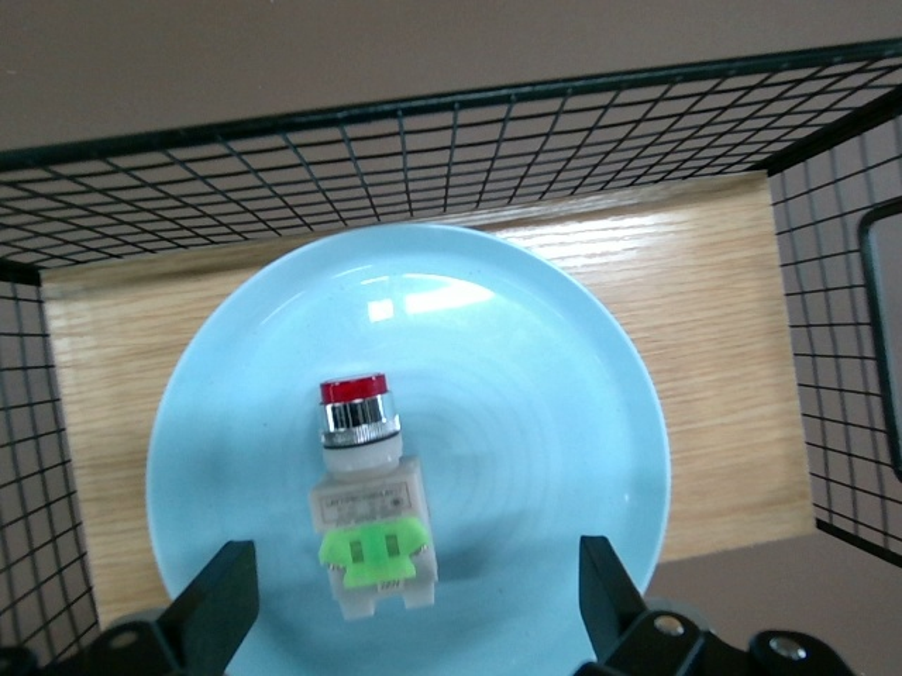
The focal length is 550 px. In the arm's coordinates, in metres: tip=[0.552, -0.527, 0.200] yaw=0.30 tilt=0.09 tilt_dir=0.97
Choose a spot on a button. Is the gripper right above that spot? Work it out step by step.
Button: at (365, 496)
Where the gripper would land: (420, 517)
Offset right in the picture ≈ -0.019 m
Offset up in the picture ≈ 0.008 m
Picture right, in the arm's axes = (cos(yaw), sin(yaw)) = (cos(0.30), sin(0.30)) = (0.955, 0.296)
Picture up, in the arm's axes = (-sin(yaw), cos(yaw)) = (-0.296, 0.955)
Move = offset right × picture right + offset up × picture up = -0.019 × (0.955, 0.296) + 0.008 × (-0.296, 0.955) = (-0.021, 0.002) m
New position = tip + move = (0.552, -0.527) + (-0.021, 0.002) = (0.531, -0.525) m
Distance to move = √((-0.021)² + 0.002²) = 0.021 m
Lined up (within 0.02 m)? 0.021 ≥ 0.02, so no
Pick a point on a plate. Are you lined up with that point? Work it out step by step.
Plate: at (536, 409)
Where the gripper would land: (420, 517)
Offset right in the picture ≈ 0.047 m
Offset up in the picture ≈ 0.034 m
Picture right, in the arm's axes = (cos(yaw), sin(yaw)) = (cos(0.30), sin(0.30)) = (0.955, 0.296)
Picture up, in the arm's axes = (-sin(yaw), cos(yaw)) = (-0.296, 0.955)
Move = offset right × picture right + offset up × picture up = 0.047 × (0.955, 0.296) + 0.034 × (-0.296, 0.955) = (0.035, 0.046) m
New position = tip + move = (0.552, -0.527) + (0.035, 0.046) = (0.587, -0.481) m
Distance to move = √(0.035² + 0.046²) = 0.058 m
Lined up (within 0.02 m)? 0.058 ≥ 0.02, so no
